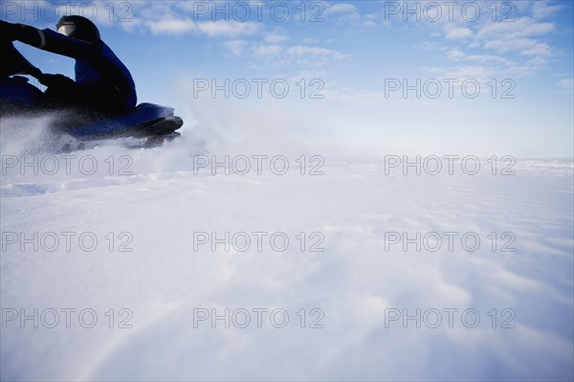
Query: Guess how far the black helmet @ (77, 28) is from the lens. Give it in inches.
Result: Around 80.4 inches.
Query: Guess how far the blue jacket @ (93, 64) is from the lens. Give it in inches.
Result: Around 83.0 inches.
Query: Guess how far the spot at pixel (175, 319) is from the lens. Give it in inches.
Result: Around 31.0 inches.
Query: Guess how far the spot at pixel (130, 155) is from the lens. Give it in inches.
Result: Around 103.7 inches.
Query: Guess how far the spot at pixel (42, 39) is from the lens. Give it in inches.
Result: Around 63.0 inches.
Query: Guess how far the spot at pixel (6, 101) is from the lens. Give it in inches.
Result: Around 76.0 inches.
